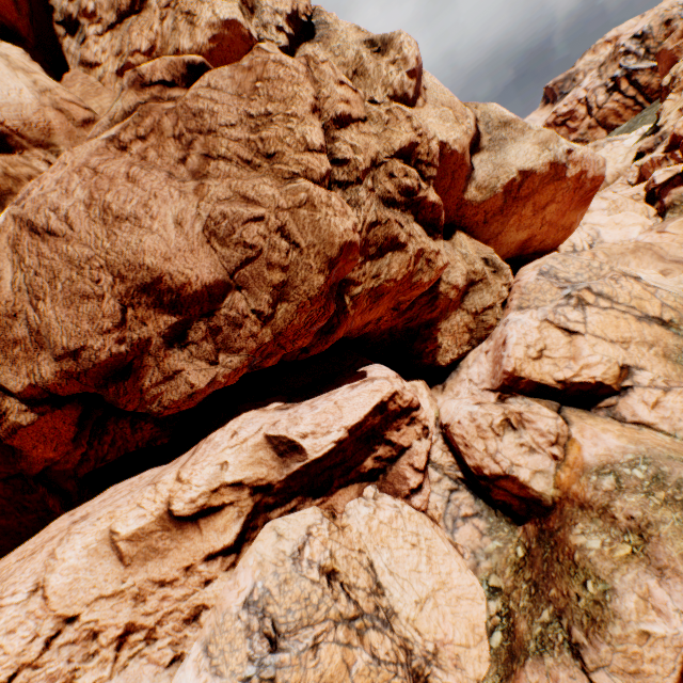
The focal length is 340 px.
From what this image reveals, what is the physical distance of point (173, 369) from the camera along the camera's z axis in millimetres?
9078

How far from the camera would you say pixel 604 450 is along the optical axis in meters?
9.84

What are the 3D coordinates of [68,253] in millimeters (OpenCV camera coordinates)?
(-6366, -2055, 7973)

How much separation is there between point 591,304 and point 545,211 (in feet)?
16.5

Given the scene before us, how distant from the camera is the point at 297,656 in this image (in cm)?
777

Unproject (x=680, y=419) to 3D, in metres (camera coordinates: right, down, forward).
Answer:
(9.67, 2.24, 9.74)

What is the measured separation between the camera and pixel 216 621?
823 centimetres

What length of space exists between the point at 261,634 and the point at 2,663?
4.97 metres

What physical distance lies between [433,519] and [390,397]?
16.5ft

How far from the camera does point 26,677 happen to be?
679cm

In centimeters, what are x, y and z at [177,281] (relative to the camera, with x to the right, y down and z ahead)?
(-398, -146, 829)

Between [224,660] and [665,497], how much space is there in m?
11.2

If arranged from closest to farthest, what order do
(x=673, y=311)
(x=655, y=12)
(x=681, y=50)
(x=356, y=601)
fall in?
(x=356, y=601)
(x=673, y=311)
(x=681, y=50)
(x=655, y=12)

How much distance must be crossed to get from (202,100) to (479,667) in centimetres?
1748

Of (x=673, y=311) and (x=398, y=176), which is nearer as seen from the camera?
(x=398, y=176)

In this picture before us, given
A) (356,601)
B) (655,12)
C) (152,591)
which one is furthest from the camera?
(655,12)

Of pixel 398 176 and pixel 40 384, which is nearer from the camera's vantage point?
pixel 40 384

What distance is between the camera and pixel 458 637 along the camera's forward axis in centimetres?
1021

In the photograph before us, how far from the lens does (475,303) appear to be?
14703 millimetres

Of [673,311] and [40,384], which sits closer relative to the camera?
[40,384]

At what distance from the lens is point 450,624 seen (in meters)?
10.3

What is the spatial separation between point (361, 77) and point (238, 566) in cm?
1659

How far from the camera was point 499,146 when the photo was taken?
537 inches
